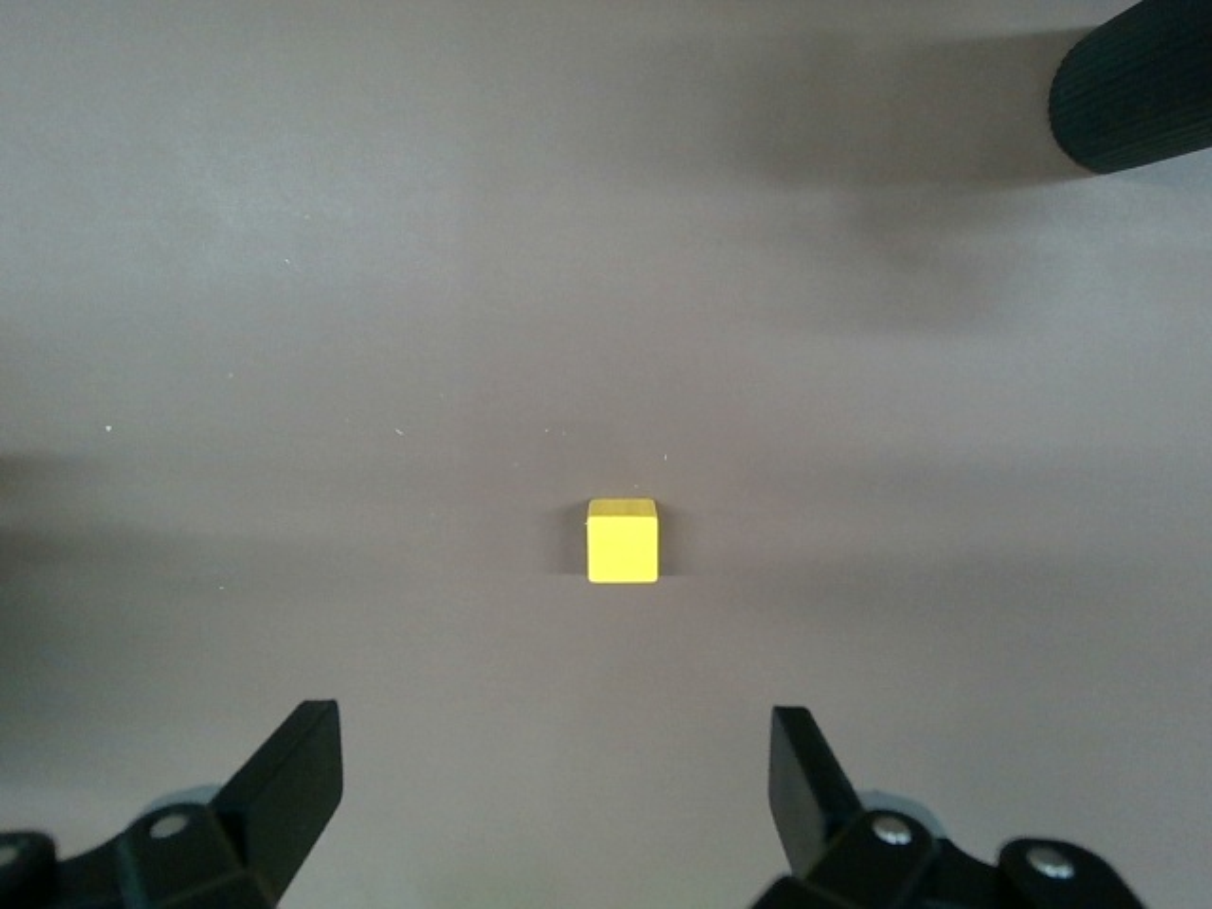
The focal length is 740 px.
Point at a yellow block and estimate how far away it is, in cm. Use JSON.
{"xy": [620, 529], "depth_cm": 51.2}
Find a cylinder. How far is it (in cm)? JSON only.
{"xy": [1129, 103], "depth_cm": 41.3}
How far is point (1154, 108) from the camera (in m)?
0.399
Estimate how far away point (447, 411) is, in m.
0.546
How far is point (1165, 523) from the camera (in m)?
0.558
